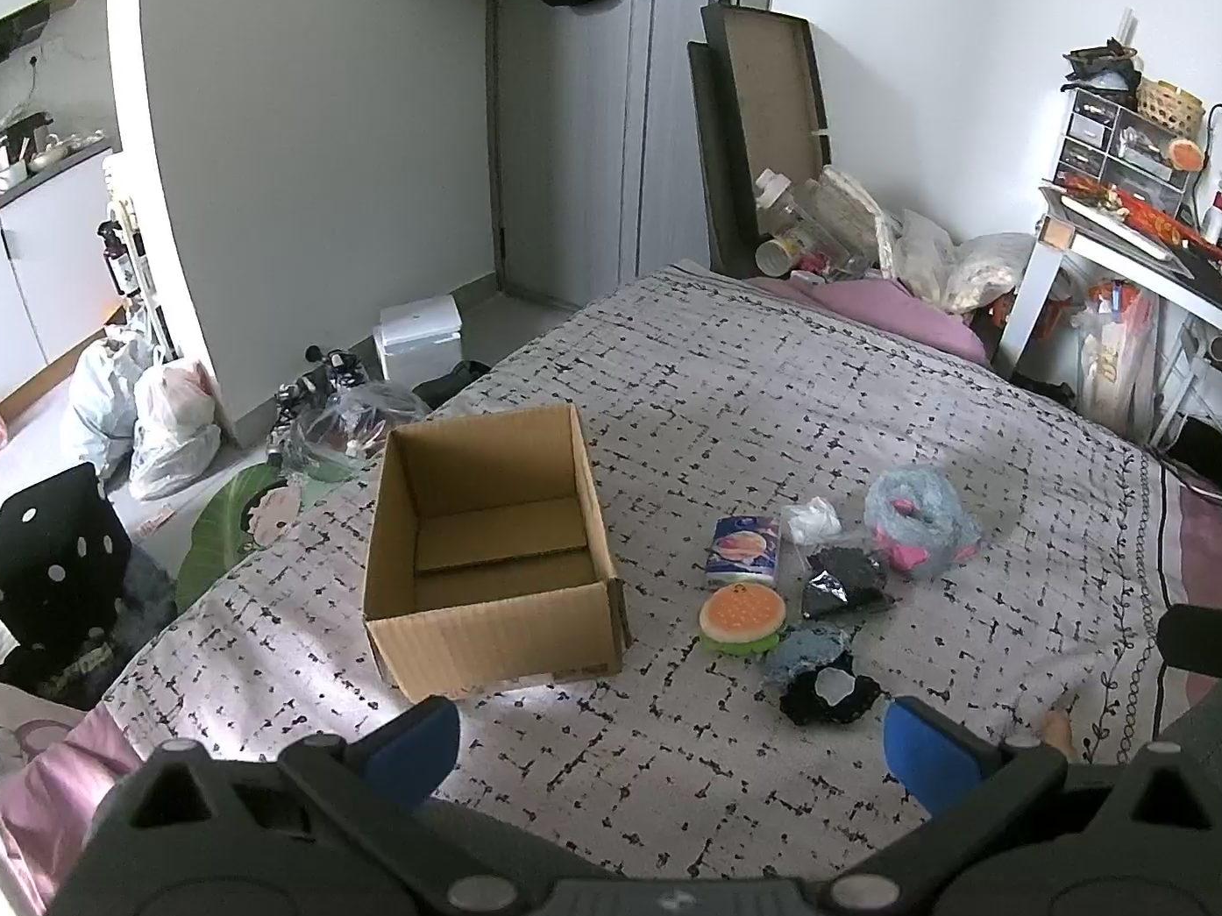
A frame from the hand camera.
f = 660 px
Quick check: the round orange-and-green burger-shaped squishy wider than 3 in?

no

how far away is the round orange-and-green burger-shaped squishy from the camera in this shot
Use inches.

17.0 in

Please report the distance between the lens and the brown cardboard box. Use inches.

19.2 in

